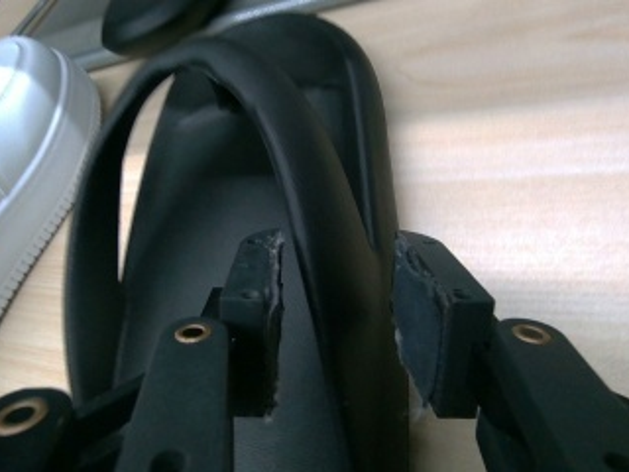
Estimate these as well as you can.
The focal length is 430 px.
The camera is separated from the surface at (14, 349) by two hundred millimetres.
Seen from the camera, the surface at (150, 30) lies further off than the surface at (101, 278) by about fifty-seven millimetres.
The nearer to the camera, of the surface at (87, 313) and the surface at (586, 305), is the surface at (586, 305).
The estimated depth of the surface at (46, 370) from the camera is one hundred eighty-five millimetres.
